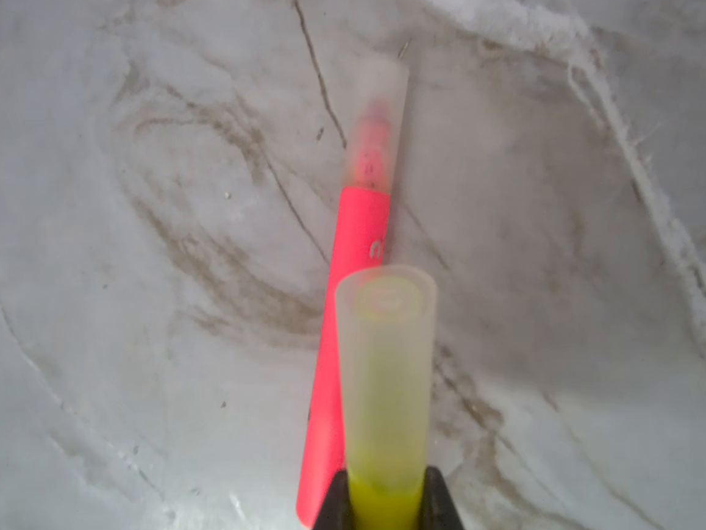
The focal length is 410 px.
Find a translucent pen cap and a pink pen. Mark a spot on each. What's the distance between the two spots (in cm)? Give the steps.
Translucent pen cap: at (381, 87), depth ≈ 12.8 cm
Pink pen: at (365, 199), depth ≈ 11.8 cm
Difference across the image ≈ 3.4 cm
Depth difference = 12.8 - 11.8 = 1.0 cm
Straight-line distance = sqrt(difference across the image^2 + depth difference^2) = sqrt(3.4^2 + 1.0^2) = 3.5 cm
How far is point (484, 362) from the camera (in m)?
0.127
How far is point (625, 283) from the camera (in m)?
0.122
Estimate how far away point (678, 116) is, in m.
0.119
